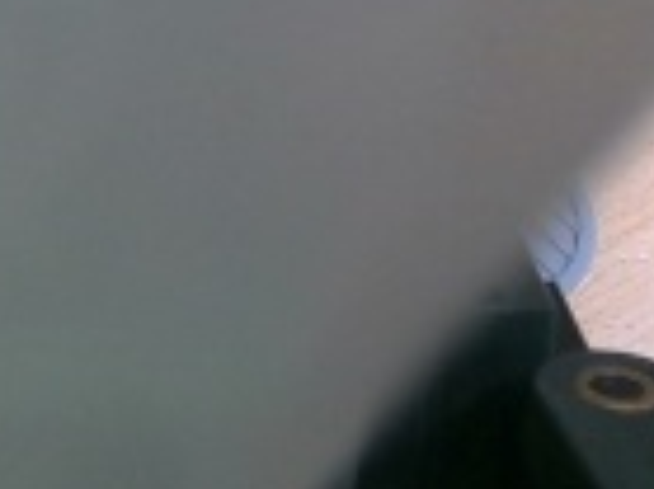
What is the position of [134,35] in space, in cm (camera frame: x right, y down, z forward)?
(-2.3, -2.4, 11.7)

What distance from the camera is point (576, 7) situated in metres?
0.139

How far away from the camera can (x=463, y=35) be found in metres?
0.130

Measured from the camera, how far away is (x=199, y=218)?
0.105 meters

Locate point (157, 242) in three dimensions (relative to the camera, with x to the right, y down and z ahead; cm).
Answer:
(-1.7, 0.0, 10.3)

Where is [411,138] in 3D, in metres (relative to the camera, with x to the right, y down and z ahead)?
(0.010, -0.012, 0.119)

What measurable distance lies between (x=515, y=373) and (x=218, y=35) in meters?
0.065

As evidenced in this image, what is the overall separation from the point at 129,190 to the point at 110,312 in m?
0.016

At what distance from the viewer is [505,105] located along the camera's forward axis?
0.414ft

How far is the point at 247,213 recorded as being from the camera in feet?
0.348

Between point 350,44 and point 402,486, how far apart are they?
68 millimetres

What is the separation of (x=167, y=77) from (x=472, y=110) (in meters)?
0.037

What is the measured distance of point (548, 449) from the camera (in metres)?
0.061

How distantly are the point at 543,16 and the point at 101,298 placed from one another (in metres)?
0.072

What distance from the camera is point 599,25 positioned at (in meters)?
0.138

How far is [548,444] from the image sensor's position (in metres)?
0.061

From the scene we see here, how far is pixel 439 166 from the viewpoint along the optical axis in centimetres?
11.6
